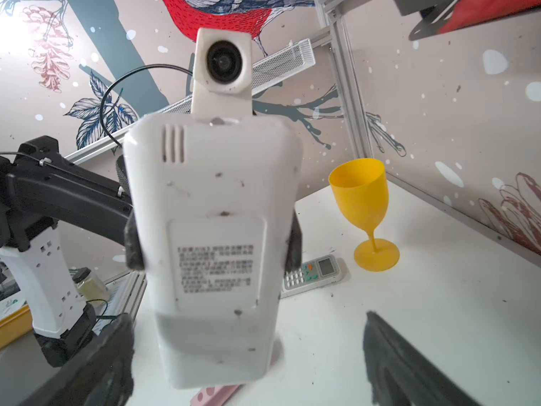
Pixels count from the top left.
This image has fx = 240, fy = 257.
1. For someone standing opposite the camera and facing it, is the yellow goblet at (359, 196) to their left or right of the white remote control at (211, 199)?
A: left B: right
A
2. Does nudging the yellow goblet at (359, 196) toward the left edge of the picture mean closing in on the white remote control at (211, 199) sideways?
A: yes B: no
A
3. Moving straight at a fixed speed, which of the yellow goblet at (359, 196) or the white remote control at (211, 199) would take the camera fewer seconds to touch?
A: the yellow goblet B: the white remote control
B
